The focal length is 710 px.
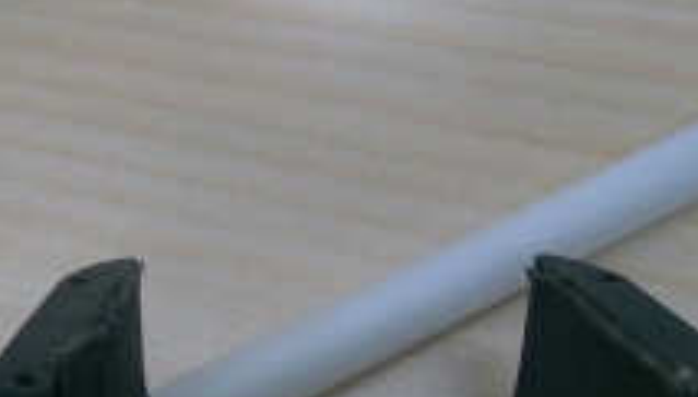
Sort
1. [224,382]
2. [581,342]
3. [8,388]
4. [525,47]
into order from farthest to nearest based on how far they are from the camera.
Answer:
1. [525,47]
2. [224,382]
3. [581,342]
4. [8,388]

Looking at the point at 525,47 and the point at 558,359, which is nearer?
the point at 558,359

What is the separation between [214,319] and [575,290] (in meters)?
0.062

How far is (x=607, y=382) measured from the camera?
78 mm

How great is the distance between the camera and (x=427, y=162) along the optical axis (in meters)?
0.140

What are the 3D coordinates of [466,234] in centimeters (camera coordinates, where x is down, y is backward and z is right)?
(0.7, -13.1, 2.1)

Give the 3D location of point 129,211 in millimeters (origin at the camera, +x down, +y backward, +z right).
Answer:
(2, -131, -41)

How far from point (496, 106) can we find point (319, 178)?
39 millimetres

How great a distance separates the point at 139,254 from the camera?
0.415 ft

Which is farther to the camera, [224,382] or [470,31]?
[470,31]

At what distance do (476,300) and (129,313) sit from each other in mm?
63

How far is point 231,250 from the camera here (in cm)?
12.8

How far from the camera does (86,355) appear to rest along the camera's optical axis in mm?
70

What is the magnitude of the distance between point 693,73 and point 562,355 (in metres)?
0.092

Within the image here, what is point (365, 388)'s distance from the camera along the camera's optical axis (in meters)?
0.118

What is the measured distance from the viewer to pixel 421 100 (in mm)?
147

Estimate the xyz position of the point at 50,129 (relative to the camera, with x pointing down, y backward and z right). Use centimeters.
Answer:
(-1.4, -13.8, -6.0)

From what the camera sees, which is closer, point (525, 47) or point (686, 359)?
point (686, 359)

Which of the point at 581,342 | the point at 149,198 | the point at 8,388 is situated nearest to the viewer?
the point at 8,388

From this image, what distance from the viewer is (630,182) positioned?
13.2 cm

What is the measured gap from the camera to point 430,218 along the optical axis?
0.134m

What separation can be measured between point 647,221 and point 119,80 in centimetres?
10.5

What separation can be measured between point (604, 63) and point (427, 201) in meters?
0.050
